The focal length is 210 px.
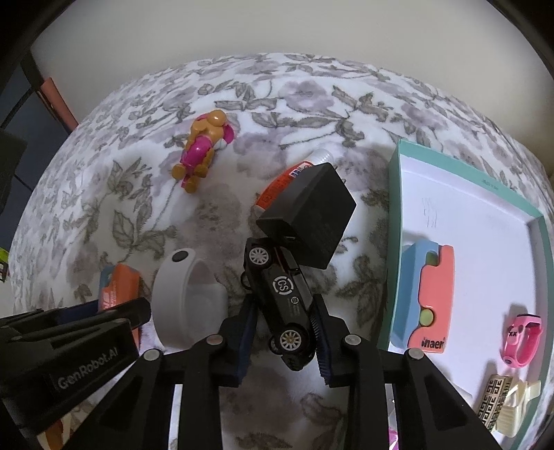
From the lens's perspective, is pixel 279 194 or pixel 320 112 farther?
pixel 320 112

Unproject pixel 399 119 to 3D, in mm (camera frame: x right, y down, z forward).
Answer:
(135, -142, 186)

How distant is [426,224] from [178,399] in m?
0.222

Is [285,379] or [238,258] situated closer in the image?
[285,379]

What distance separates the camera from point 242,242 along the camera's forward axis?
0.147 m

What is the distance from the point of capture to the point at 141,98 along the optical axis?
292 millimetres

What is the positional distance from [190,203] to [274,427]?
178mm

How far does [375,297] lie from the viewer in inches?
4.91

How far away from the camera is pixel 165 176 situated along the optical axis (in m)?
0.181

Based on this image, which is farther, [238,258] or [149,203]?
[149,203]

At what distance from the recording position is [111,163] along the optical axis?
20.5 centimetres

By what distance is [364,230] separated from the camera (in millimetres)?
142

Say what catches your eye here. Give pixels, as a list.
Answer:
- teal tray (392,214)

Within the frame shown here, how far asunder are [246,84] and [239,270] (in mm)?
263

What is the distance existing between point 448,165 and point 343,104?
0.446 feet

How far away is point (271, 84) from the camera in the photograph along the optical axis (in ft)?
0.745

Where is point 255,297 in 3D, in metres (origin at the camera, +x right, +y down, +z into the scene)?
(-0.013, 0.028, 0.109)

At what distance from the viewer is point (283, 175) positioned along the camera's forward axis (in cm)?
14.6
